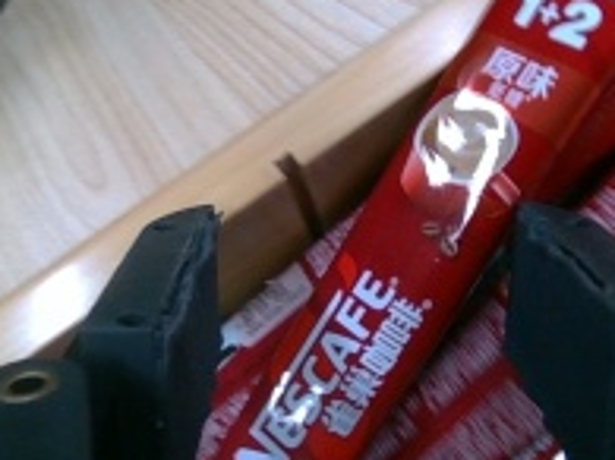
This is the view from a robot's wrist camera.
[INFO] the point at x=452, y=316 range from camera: 4.3 inches
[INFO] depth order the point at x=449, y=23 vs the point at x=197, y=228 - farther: the point at x=449, y=23
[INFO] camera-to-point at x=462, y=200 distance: 4.2 inches
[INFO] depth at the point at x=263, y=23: 8.5 inches
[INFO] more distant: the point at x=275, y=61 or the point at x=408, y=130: the point at x=275, y=61
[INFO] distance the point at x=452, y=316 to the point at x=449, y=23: 1.9 inches
